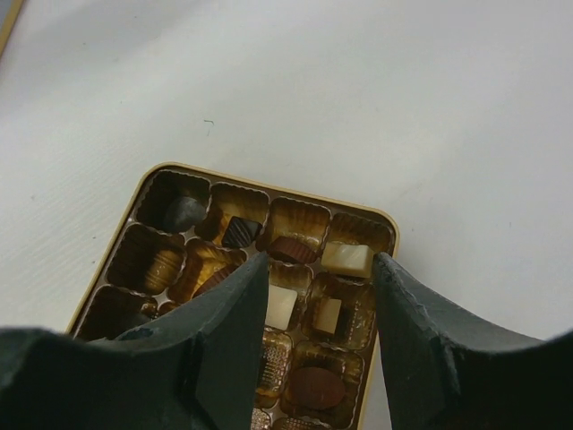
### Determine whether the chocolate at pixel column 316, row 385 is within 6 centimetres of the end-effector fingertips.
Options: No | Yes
No

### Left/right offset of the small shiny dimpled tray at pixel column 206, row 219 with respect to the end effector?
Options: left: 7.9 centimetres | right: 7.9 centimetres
left: 7.9 centimetres

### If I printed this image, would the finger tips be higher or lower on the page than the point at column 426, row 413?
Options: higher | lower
higher

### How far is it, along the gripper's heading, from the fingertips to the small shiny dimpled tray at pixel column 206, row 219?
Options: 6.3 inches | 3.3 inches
3.3 inches

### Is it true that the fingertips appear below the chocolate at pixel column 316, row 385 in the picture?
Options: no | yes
no

